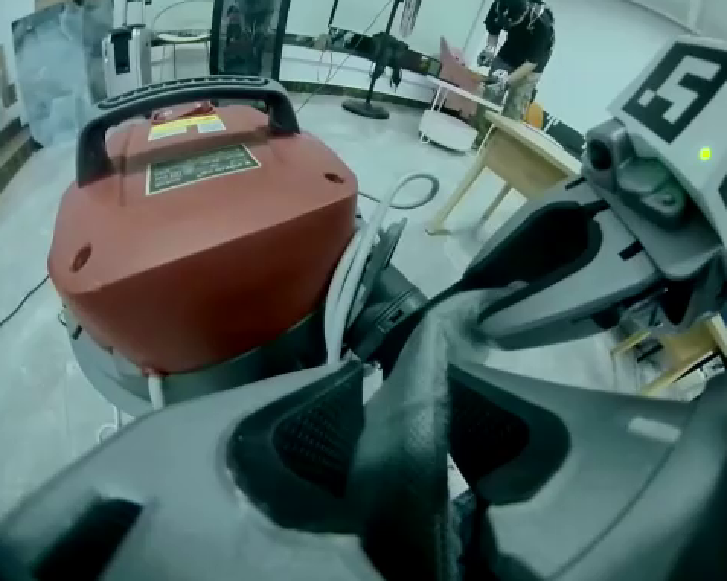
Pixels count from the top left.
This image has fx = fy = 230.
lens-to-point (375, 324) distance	13 cm
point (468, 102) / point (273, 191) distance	291 cm
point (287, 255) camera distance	10 cm
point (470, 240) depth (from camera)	87 cm
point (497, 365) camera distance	58 cm
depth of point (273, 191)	10 cm
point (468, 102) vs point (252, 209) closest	point (252, 209)
